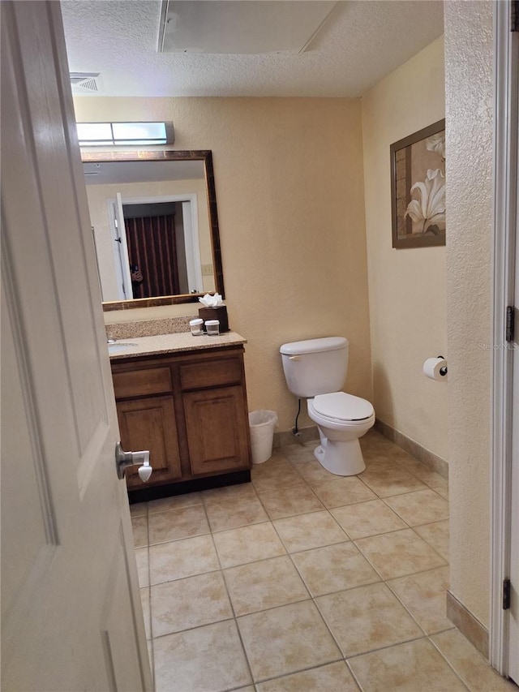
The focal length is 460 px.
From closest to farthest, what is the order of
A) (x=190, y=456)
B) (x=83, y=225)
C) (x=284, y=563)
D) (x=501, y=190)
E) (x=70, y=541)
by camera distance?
1. (x=70, y=541)
2. (x=83, y=225)
3. (x=501, y=190)
4. (x=284, y=563)
5. (x=190, y=456)

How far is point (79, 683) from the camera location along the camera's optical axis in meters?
0.58

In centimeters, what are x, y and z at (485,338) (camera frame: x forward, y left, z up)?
(137, -67, 2)

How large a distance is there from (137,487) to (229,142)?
2198 millimetres

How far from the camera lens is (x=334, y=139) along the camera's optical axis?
3137 mm

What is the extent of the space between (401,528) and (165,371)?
145cm

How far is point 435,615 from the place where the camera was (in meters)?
1.71

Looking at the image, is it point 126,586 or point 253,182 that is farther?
point 253,182

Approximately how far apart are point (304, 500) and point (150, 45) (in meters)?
2.42

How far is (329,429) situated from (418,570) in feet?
3.11

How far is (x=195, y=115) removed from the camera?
2.88 metres

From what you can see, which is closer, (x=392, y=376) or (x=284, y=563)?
(x=284, y=563)

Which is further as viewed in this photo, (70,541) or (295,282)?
(295,282)

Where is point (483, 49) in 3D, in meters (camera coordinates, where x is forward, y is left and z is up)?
(1.25, -0.60, 0.80)

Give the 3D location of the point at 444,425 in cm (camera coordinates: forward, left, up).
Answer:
(266, -107, -46)

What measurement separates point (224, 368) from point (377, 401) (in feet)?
4.49

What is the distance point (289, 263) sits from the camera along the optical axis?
319 cm

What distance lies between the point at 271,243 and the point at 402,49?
1299 mm

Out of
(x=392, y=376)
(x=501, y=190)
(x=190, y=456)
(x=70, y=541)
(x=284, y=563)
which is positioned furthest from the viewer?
(x=392, y=376)

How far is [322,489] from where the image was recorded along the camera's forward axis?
2.71 metres

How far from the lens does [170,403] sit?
2590mm

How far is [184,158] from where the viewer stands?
9.55 ft

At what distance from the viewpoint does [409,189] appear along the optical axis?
2703 millimetres
